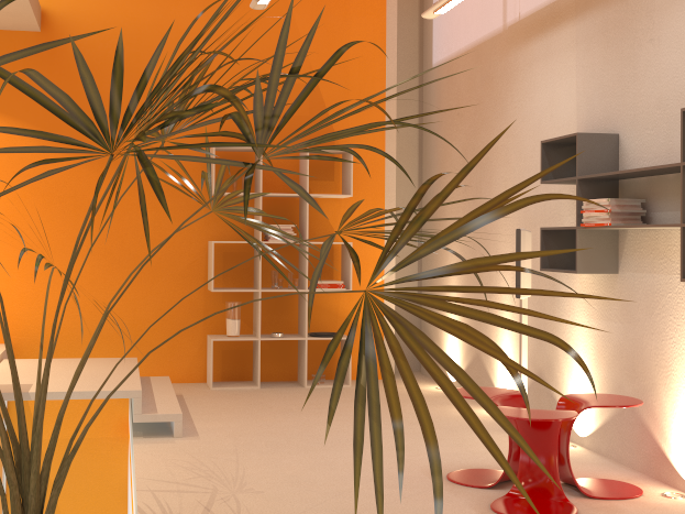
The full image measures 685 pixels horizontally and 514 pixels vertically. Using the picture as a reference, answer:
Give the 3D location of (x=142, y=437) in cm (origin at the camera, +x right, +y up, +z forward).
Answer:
(-124, -112, 604)

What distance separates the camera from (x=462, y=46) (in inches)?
316

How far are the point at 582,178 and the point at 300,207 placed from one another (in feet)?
11.1

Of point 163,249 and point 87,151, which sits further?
point 163,249

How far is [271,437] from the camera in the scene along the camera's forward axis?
20.0 ft

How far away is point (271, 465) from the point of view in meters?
5.36

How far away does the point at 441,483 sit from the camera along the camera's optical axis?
2070 millimetres

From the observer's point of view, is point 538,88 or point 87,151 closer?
point 87,151

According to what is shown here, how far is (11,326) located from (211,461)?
10.9 feet

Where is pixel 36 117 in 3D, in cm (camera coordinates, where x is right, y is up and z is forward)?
(-255, 116, 801)

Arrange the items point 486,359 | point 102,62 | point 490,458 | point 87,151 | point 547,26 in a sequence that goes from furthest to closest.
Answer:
point 102,62 > point 486,359 > point 547,26 > point 490,458 > point 87,151

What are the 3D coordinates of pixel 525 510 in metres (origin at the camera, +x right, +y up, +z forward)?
(0.83, -1.15, 4.52)

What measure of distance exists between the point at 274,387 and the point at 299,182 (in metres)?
1.78

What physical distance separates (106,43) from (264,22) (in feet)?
4.50

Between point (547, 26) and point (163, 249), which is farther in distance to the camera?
point (163, 249)

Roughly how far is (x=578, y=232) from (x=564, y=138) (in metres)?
0.57

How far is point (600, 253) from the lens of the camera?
5529 mm

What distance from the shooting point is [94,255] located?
813cm

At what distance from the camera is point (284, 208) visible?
8.49m

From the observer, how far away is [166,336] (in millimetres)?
8283

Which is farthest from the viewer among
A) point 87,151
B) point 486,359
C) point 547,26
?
point 486,359

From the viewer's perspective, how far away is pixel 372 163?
28.4 feet

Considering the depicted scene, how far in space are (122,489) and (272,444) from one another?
2.85 meters
